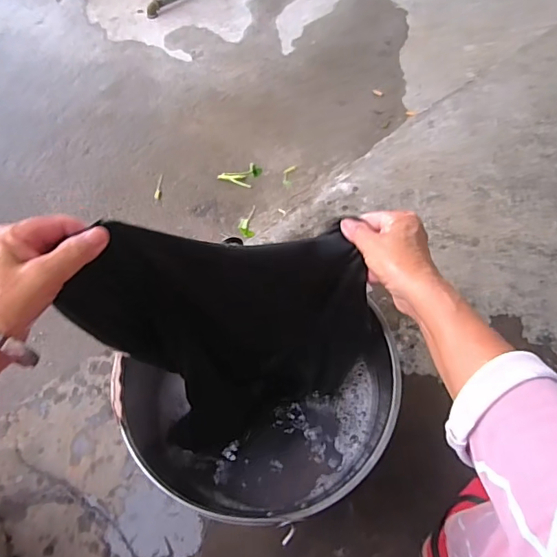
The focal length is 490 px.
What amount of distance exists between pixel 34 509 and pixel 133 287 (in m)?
0.582

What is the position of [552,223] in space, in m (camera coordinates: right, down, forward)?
(0.565, -0.113, 1.005)

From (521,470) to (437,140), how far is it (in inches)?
37.42

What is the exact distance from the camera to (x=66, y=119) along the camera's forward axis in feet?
4.407

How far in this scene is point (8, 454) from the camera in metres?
0.817

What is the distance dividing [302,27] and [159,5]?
48.8 centimetres

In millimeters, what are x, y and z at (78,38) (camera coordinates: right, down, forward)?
(-637, -766, 1553)

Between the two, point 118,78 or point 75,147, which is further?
point 118,78

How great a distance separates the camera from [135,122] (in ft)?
4.315

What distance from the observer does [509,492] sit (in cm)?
31.0

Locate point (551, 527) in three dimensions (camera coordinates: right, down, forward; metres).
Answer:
(0.158, 0.144, 0.282)

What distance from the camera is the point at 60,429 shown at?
2.708 ft

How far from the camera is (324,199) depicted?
105.0 centimetres

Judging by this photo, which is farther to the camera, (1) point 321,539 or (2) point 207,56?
(2) point 207,56

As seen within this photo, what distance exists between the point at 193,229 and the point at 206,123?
0.353 meters

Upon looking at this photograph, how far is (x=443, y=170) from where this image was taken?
3.554 feet

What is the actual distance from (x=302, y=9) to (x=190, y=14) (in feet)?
1.185

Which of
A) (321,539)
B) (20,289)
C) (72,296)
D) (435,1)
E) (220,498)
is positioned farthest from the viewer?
(435,1)

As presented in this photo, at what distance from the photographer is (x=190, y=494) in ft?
1.924

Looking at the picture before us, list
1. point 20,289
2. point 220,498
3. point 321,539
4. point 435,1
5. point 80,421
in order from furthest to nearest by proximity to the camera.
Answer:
point 435,1, point 80,421, point 321,539, point 220,498, point 20,289

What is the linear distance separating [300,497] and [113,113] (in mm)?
1145

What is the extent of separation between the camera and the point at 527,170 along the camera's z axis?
108.0 cm

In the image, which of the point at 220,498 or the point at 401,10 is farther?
the point at 401,10
